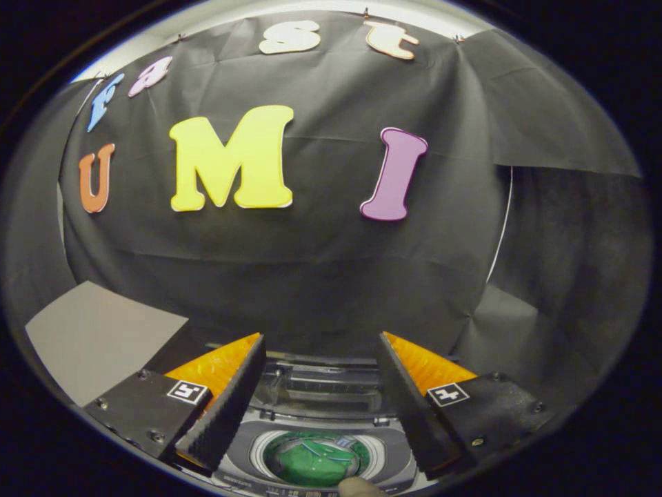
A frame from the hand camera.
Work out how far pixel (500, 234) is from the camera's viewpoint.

0.494 metres

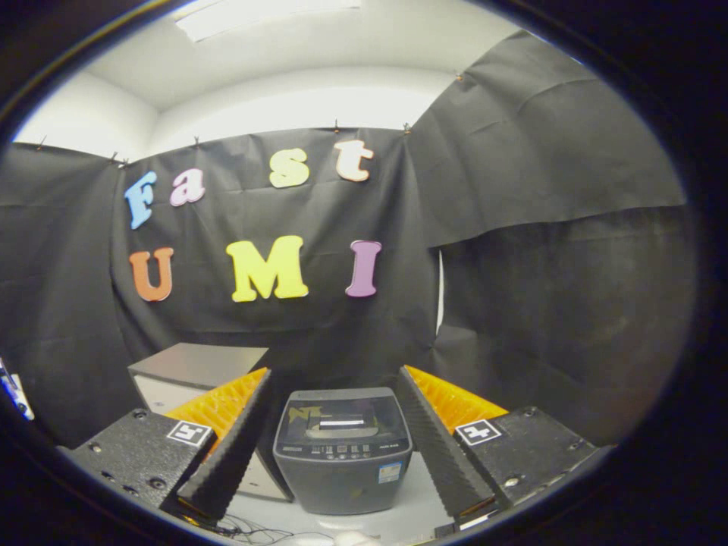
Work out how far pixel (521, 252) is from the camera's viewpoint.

0.597 metres

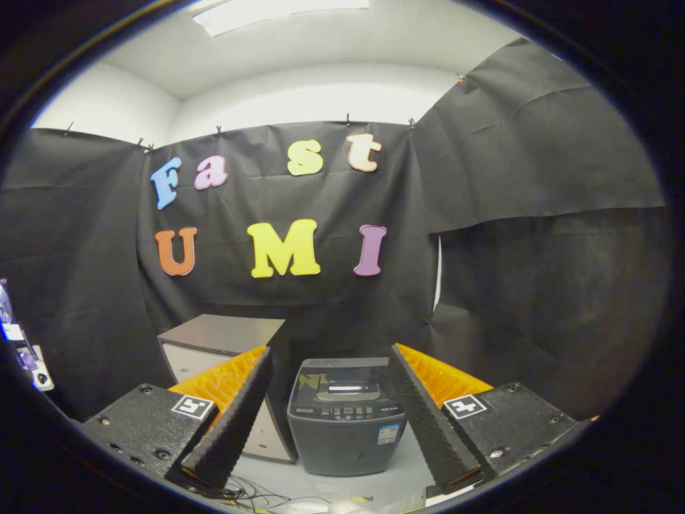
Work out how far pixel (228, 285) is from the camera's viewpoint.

1.085 metres

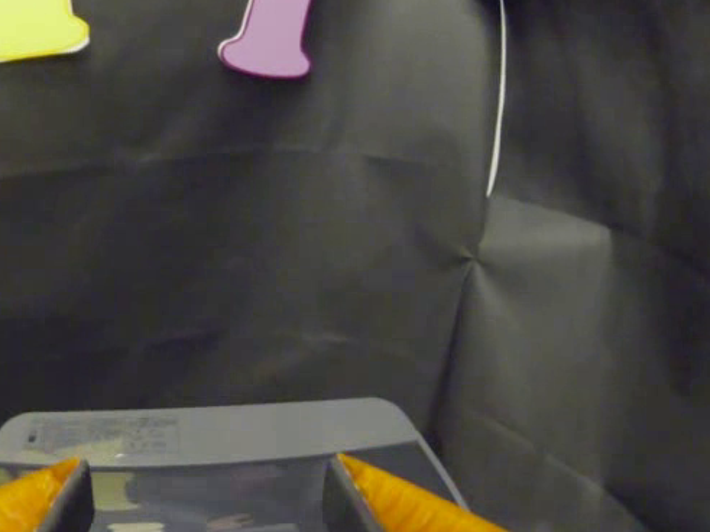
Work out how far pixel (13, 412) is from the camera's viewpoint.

0.619 metres

